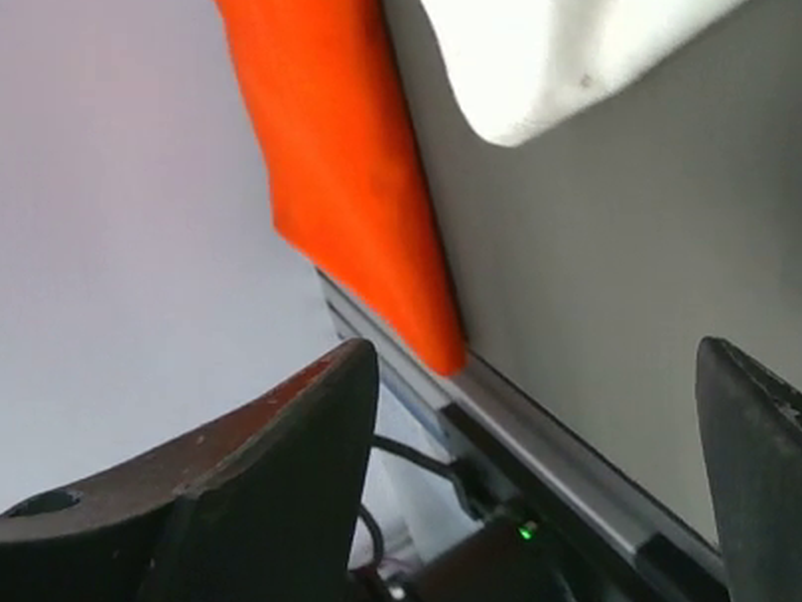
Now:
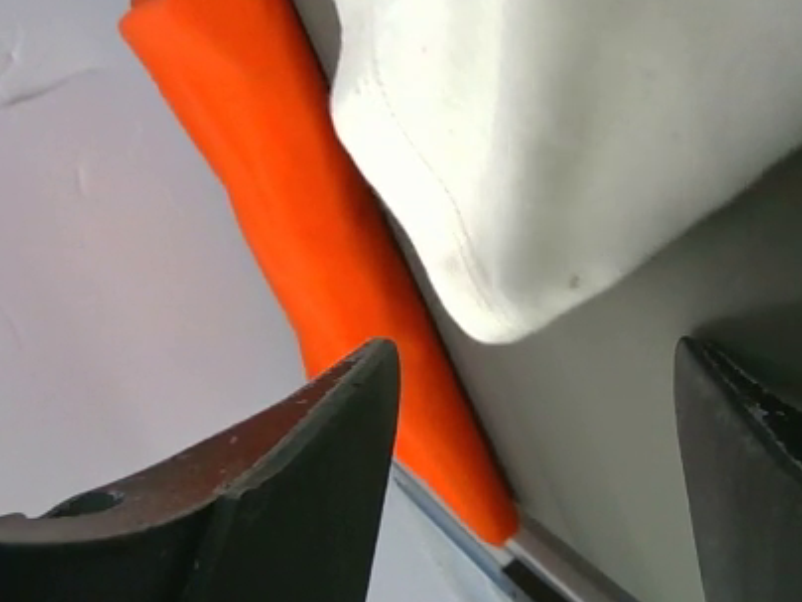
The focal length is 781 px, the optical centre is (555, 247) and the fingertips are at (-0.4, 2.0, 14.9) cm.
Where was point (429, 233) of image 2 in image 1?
[457, 23]
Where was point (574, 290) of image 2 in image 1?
[585, 91]
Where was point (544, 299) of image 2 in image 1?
[557, 98]
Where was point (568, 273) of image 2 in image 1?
[583, 73]
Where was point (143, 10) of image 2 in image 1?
out of view
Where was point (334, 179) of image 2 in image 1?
out of view
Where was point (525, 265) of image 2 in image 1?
[550, 57]
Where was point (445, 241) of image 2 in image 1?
[477, 26]
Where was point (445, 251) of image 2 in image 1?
[473, 38]
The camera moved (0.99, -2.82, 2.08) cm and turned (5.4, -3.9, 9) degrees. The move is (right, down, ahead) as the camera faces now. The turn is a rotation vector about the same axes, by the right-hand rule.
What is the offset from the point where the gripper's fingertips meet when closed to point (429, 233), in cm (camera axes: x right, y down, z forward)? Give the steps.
In image 1: (457, 23)
Lens distortion: small
Without the rotation = (457, 23) rotated by (-5.4, 3.9, -9) degrees = (485, 115)
Parallax in y = 115 − 233 = -118 px
Pixels from centre = 115 − 247 = -132 px
Depth = (focal length × move down − pixels from centre × move ahead) / parallax = (781 × (-2.82) − (-132) × 2.08) / (-118) = (-2202.42 − (-274.56)) / (-118) = -1927.86 / (-118) = 16.3 cm
Right of the camera = (x − centre x) × depth / focal length = (429 − 555) × 16.3 / 781 = -2.6 cm
Down from the camera = (y − centre y) × depth / focal length = (233 − 247) × 16.3 / 781 = -0.3 cm
From the fingertips = (right, down, depth) − fingertips = (-2.6, -0.3, 16.3) − (-0.4, 2.0, 14.9) = (-2.2, -2.3, 1.4) cm
Between the fingers? no
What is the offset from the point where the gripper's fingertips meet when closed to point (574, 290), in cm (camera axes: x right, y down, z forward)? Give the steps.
In image 1: (585, 91)
Lens distortion: small
Without the rotation = (585, 91) rotated by (-5.4, 3.9, -9) degrees = (619, 159)
Parallax in y = 159 − 290 = -131 px
Pixels from centre = 159 − 247 = -88 px
Depth = (focal length × move down − pixels from centre × move ahead) / parallax = (781 × (-2.82) − (-88) × 2.08) / (-131) = (-2202.42 − (-183.04)) / (-131) = -2019.38 / (-131) = 15.4 cm
Right of the camera = (x − centre x) × depth / focal length = (574 − 555) × 15.4 / 781 = 0.4 cm
Down from the camera = (y − centre y) × depth / focal length = (290 − 247) × 15.4 / 781 = 0.8 cm
From the fingertips = (right, down, depth) − fingertips = (0.4, 0.8, 15.4) − (-0.4, 2.0, 14.9) = (0.8, -1.2, 0.5) cm
Between the fingers? maybe
